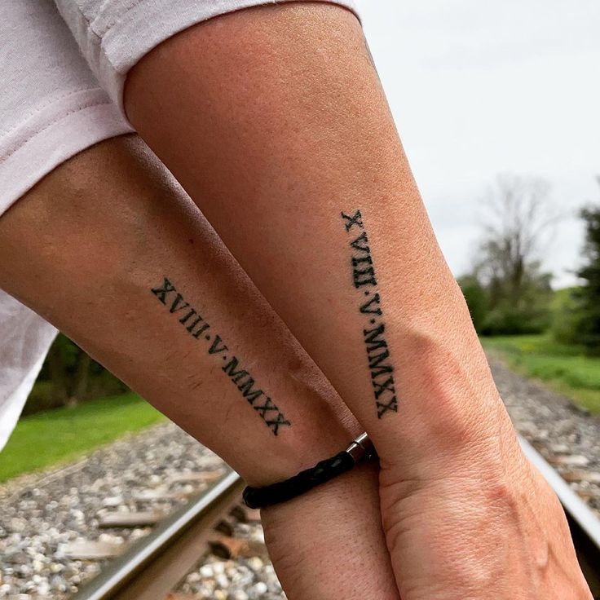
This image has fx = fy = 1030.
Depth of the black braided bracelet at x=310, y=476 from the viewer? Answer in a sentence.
It's roughly 17.5 inches from the lens.
